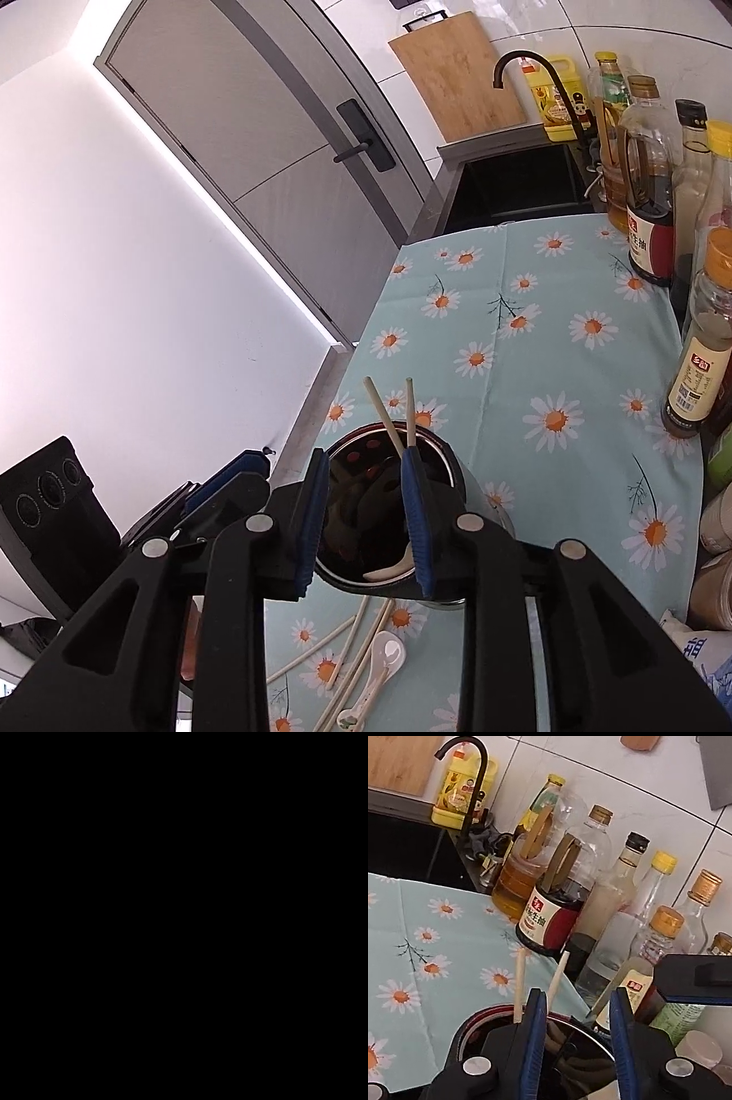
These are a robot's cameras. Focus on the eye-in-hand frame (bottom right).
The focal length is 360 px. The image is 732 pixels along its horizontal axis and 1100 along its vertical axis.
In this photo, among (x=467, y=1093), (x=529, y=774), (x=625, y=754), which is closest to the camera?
(x=467, y=1093)

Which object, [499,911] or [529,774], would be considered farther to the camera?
[529,774]

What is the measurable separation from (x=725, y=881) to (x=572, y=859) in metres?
0.24

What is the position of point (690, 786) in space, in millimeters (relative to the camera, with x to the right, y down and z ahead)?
(208, -197, 481)

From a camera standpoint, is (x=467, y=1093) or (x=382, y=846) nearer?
(x=467, y=1093)

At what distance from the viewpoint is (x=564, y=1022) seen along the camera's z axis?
0.706 ft

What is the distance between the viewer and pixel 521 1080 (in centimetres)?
8.0

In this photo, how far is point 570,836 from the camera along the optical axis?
0.54 m

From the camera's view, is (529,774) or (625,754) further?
(529,774)

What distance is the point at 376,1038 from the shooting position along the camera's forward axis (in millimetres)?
318

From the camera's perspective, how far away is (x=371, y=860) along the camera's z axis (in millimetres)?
936

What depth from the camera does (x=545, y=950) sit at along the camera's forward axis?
0.59 metres

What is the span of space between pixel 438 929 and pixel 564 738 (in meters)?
0.56

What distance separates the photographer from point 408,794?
95.8cm

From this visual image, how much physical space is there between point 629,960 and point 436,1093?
357 mm

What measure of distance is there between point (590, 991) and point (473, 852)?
0.54 metres

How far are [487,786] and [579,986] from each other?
0.73m

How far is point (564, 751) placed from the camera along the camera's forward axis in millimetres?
792

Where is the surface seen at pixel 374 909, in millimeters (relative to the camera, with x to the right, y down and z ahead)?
(-272, -11, 506)

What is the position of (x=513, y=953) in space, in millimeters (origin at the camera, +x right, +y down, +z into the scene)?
(-58, 57, 569)

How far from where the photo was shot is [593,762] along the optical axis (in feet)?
2.27

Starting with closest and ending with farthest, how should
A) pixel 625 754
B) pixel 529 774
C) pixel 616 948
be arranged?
pixel 616 948
pixel 625 754
pixel 529 774

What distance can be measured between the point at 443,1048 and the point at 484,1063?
0.973 feet
